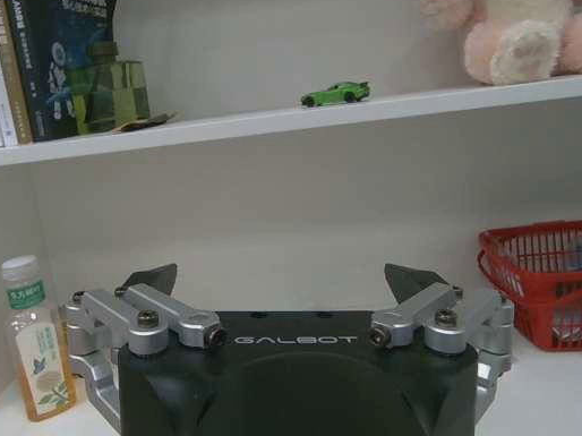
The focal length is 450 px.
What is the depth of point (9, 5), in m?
0.517
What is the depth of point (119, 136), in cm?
48.0
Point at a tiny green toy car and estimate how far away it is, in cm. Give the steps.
Position in the image: (334, 93)
Endpoints: (302, 97), (370, 89)
Span in pixels = sqrt((370 - 302)^2 + (97 - 89)^2) = 68 px
Actual span: about 8.0 cm
Depth = focal length * actual span / span in pixels = 450 * 8.0 / 68 = 52.9 cm
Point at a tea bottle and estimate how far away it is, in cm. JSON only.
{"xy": [34, 336], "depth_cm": 54.5}
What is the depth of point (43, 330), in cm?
55.0
